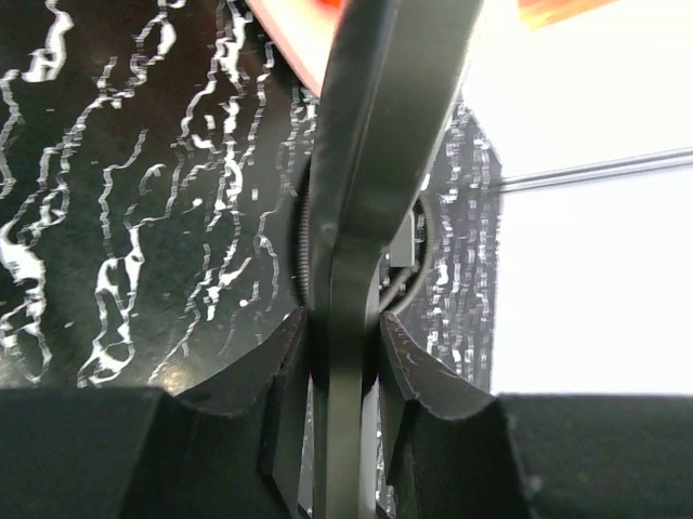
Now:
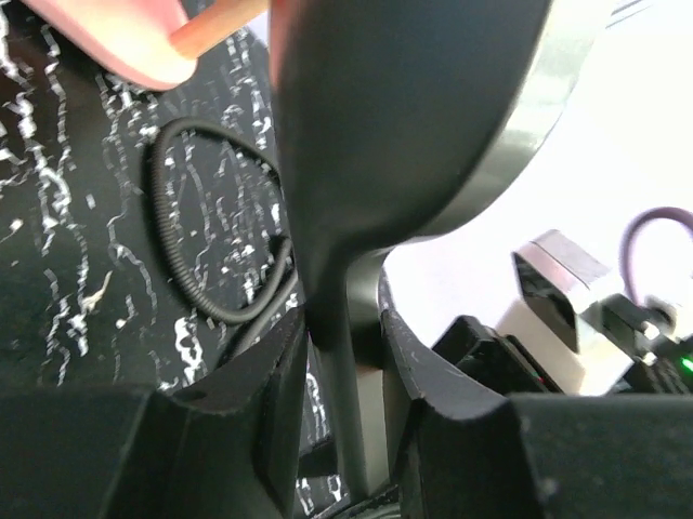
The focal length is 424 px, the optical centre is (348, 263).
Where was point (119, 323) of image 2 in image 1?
[242, 303]
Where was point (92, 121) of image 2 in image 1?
[278, 126]
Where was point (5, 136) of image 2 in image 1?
[213, 130]
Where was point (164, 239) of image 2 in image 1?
[300, 241]
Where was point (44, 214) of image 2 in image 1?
[218, 198]
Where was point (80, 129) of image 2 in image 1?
[267, 132]
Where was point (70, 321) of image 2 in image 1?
[209, 290]
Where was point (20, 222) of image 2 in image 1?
[200, 200]
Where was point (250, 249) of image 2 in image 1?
hidden
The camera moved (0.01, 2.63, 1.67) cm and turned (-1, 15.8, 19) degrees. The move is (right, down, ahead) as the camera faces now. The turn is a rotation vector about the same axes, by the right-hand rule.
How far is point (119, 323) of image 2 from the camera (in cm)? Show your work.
In image 1: (242, 303)
Lens distortion: small
Without the rotation = (242, 303) rotated by (1, -15.8, -19) degrees = (128, 356)
Disparity in y = 356 − 323 = 33 px
Pixels from centre = 356 − 263 = 93 px
Depth = (focal length × move down − pixels from centre × move ahead) / disparity = (424 × 2.63 − 93 × 1.67) / 33 = (1115.12 − 155.31) / 33 = 959.81 / 33 = 29.1 cm
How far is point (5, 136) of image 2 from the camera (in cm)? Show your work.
In image 1: (213, 130)
Lens distortion: small
Without the rotation = (213, 130) rotated by (1, -15.8, -19) degrees = (22, 181)
Disparity in y = 181 − 136 = 45 px
Pixels from centre = 181 − 263 = -82 px
Depth = (focal length × move down − pixels from centre × move ahead) / disparity = (424 × 2.63 − (-82) × 1.67) / 45 = (1115.12 − (-136.94)) / 45 = 1252.06 / 45 = 27.8 cm
